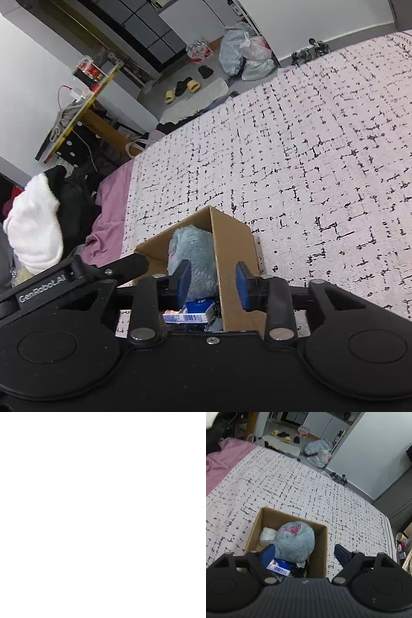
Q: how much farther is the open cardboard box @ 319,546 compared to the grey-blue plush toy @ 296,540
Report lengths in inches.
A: 1.5
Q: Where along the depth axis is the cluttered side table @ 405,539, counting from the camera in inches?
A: 26.1
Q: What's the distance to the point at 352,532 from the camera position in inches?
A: 17.9
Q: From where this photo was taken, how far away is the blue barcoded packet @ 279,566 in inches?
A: 8.6
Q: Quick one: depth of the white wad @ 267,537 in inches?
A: 10.3
